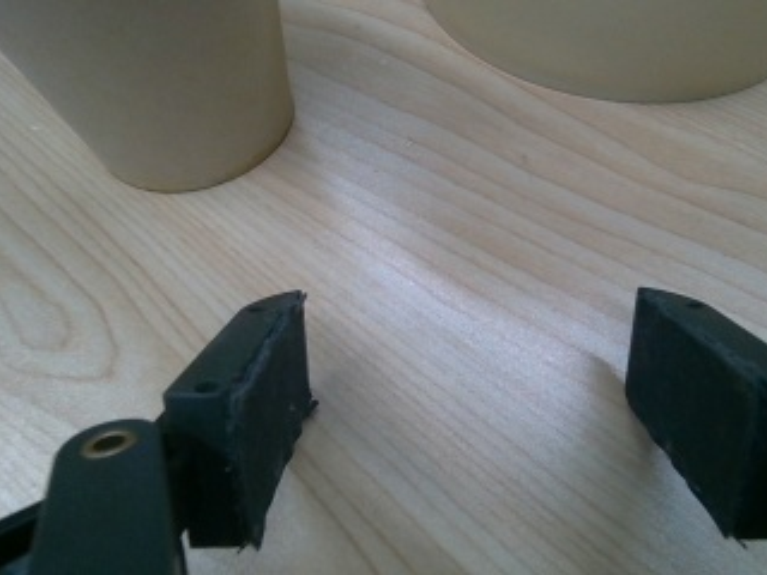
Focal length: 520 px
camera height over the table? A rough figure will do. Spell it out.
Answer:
ten centimetres
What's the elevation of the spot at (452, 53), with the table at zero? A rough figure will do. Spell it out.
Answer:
zero centimetres
